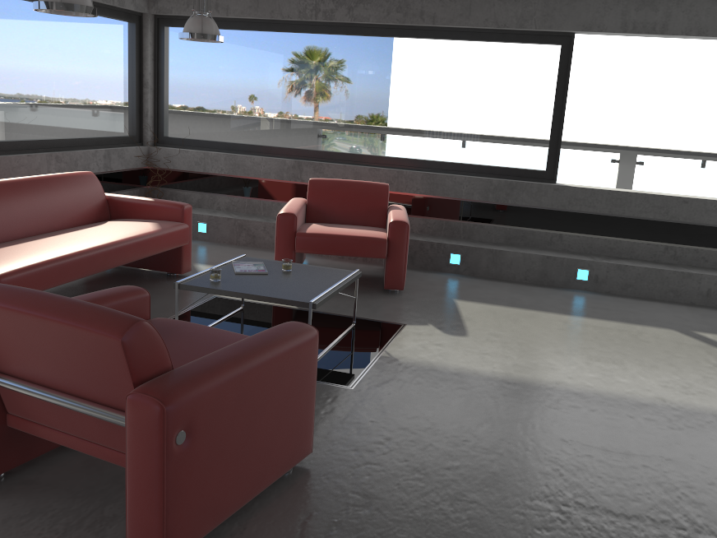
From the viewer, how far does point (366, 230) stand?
6.63 meters

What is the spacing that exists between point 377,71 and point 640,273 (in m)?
3.45

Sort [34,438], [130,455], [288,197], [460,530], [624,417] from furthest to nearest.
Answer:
1. [288,197]
2. [624,417]
3. [34,438]
4. [460,530]
5. [130,455]

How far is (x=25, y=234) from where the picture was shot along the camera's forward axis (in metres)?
5.60

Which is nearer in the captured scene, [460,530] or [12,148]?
[460,530]

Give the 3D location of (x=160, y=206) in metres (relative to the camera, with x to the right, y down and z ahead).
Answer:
(-1.75, -0.55, 6.46)

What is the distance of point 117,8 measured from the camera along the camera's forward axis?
791 cm

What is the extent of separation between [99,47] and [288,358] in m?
6.02

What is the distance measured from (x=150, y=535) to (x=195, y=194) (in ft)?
21.2

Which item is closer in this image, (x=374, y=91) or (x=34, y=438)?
(x=34, y=438)

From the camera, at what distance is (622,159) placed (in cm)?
936

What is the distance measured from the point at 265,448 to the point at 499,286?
4.47m

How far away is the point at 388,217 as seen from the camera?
22.0ft

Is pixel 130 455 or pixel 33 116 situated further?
pixel 33 116

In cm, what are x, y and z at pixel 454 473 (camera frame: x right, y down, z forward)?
(45, 95, 339)

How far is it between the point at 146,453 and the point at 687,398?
344 centimetres

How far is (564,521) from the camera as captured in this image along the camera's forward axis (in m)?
3.04

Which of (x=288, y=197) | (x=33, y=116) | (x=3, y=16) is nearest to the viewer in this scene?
(x=3, y=16)

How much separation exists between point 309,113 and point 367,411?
4.94 metres

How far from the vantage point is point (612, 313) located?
6.37 m

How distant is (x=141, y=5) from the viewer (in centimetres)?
816

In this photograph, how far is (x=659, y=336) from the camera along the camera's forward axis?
18.9 feet

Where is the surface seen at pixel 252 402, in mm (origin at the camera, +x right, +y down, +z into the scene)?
(-410, 519, 2836)
